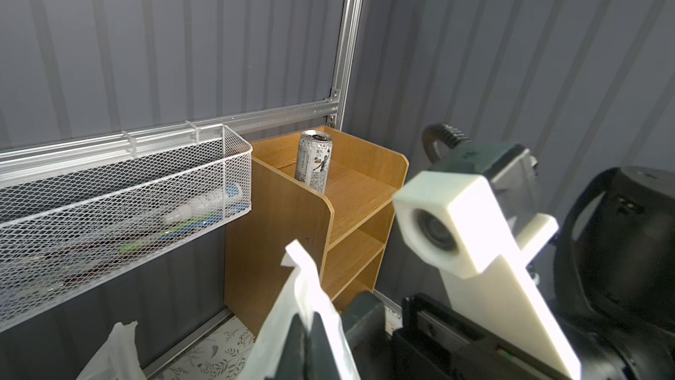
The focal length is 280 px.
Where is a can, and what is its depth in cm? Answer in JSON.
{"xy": [317, 141], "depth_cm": 45.6}
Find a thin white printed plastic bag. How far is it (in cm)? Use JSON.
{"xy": [302, 298], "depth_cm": 9.2}
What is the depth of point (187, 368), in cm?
58.7
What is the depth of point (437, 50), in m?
0.614
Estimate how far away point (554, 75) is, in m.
0.501
